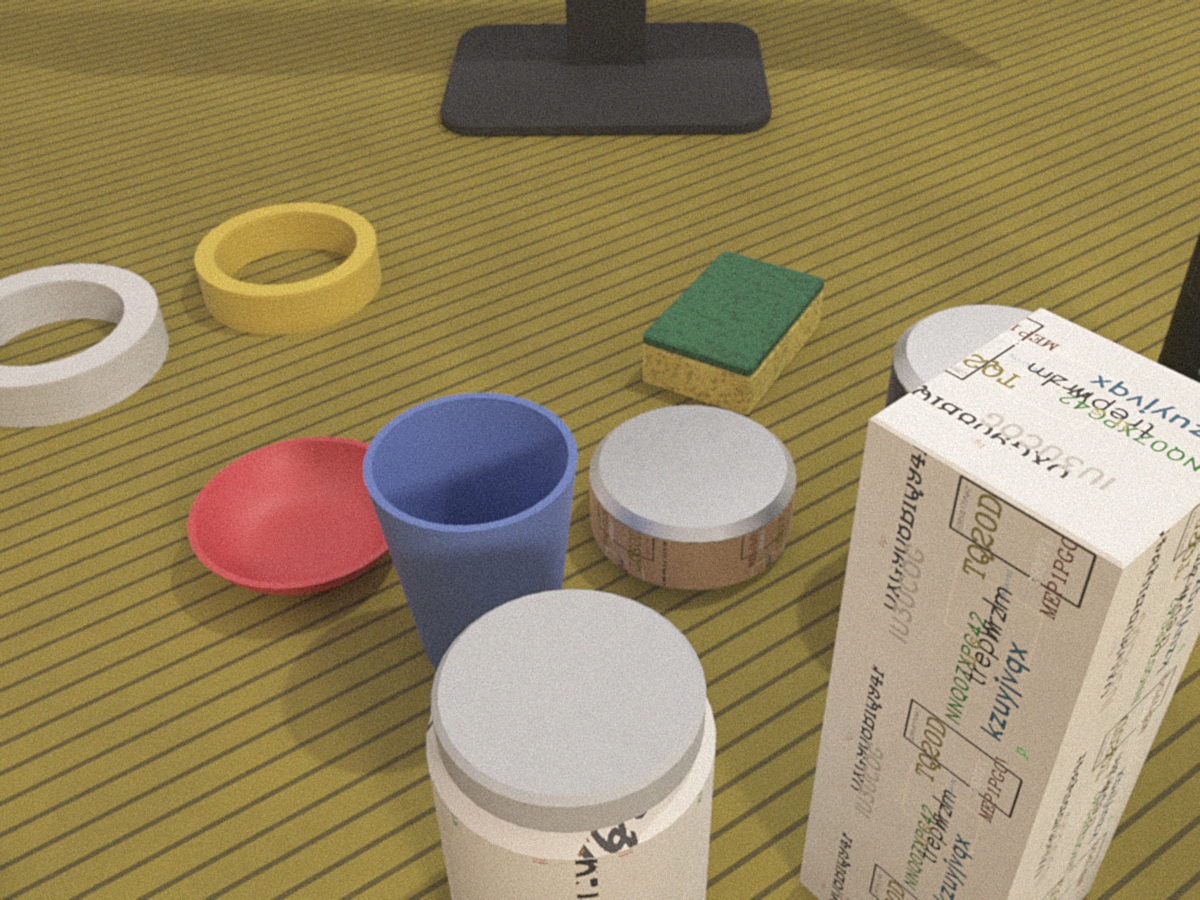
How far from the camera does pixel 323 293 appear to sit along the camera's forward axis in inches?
25.57

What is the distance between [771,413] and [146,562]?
0.29 meters

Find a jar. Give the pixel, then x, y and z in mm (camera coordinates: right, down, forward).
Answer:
[572, 753], at (-7, 77, 318)

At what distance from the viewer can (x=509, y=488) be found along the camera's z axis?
48.1 centimetres

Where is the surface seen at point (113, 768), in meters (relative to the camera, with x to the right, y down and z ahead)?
(-0.173, 0.114, 0.450)

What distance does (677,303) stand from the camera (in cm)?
61.9

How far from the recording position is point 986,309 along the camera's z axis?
467 mm

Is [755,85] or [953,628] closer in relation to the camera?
[953,628]

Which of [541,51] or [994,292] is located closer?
[994,292]

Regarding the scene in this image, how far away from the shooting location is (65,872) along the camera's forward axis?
0.42 metres

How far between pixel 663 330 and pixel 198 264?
25.3cm

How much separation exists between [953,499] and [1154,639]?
0.214 ft

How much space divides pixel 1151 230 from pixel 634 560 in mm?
406

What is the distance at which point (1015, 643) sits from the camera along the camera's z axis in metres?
0.28

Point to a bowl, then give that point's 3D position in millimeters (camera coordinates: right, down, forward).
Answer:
(289, 518), at (-133, 29, 543)

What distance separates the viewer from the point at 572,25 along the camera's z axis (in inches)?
34.15

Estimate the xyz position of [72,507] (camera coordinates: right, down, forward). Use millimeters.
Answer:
(-233, 25, 557)

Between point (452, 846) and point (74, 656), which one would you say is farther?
point (74, 656)

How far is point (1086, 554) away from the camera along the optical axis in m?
0.26
